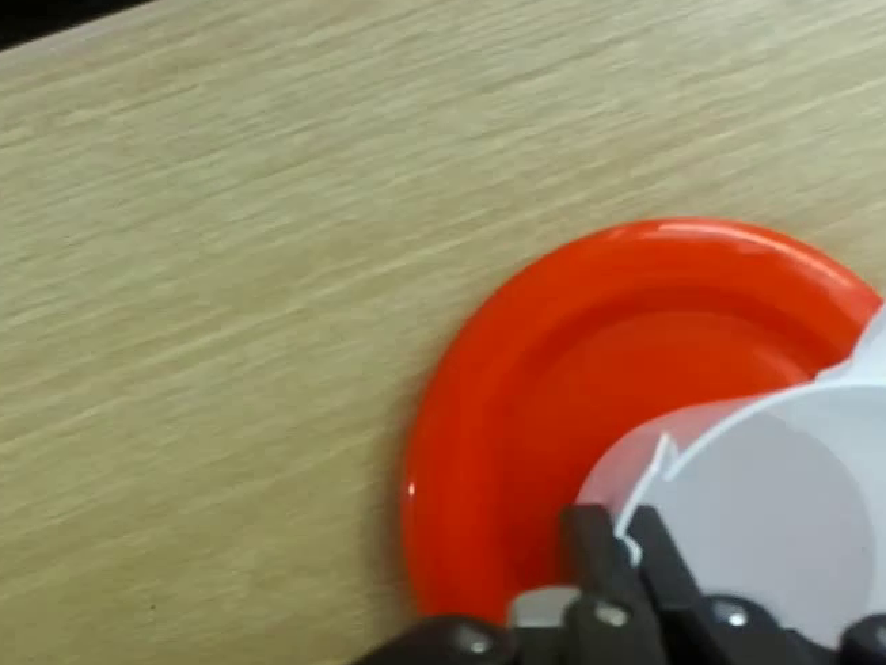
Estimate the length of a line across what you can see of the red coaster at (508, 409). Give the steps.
True span: about 11.5 cm
Edges: (399, 536), (781, 234)
Apparent span = sqrt((781 - 399)^2 + (536 - 234)^2) = 487 px
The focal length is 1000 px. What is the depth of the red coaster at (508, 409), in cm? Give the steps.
Depth = focal length * true span / apparent span = 1000 * 11.5 / 487 = 23.6 cm
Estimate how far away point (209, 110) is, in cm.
23.1
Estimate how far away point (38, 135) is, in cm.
23.0
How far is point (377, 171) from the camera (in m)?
0.23
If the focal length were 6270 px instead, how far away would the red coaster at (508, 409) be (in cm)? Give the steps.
Depth = focal length * true span / apparent span = 6270 * 11.5 / 487 = 148.1 cm
